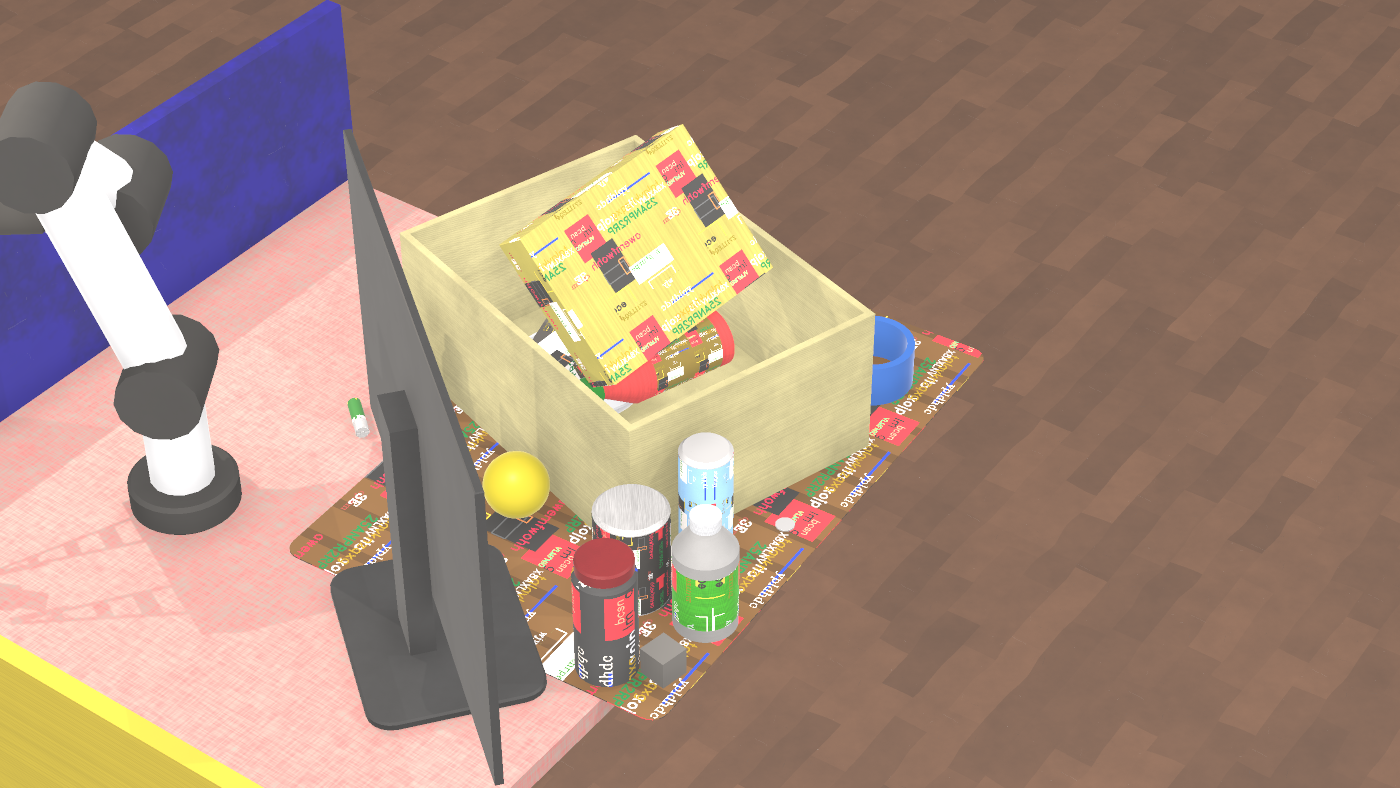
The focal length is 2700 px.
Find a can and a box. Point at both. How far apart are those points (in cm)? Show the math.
Can: at (642, 533), depth ≈ 250.7 cm
Box: at (636, 256), depth ≈ 266.1 cm
Gap across the image ≈ 26.5 cm
Depth gap = 266.1 − 250.7 = 15.4 cm
Straight-line distance = √(gap across the image² + depth gap²) = √(26.5² + 15.4²) = 30.6 cm
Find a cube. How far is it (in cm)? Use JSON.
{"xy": [663, 660], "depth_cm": 248.6}
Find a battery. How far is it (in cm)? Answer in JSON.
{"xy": [358, 417], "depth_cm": 278.7}
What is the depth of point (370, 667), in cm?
250.8
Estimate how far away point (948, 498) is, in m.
3.643
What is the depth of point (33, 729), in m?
2.384
